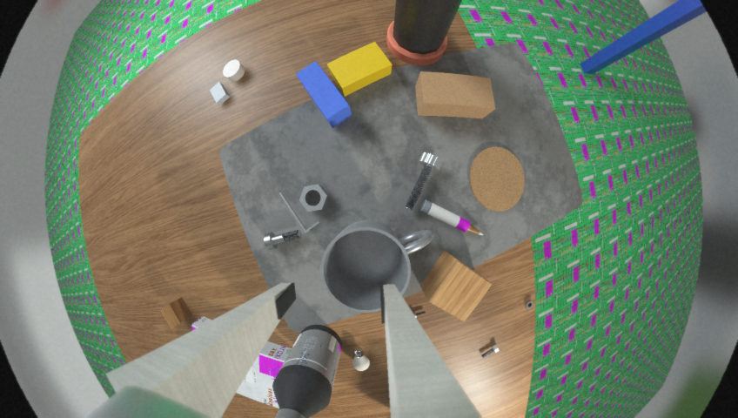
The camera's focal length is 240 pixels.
**Please tell me the depth of the bottle at (308, 373) as seen from the camera.
A: 0.608 m
B: 0.214 m
C: 0.361 m
D: 0.127 m**
B

**Measured from the camera, is the cube at (454, 286) farther than the marker at (448, 218)?
A: No
B: Yes**
A

**Out of the nut at (306, 194) and the point at (471, 3), which is closer in?
A: the point at (471, 3)
B: the nut at (306, 194)**
B

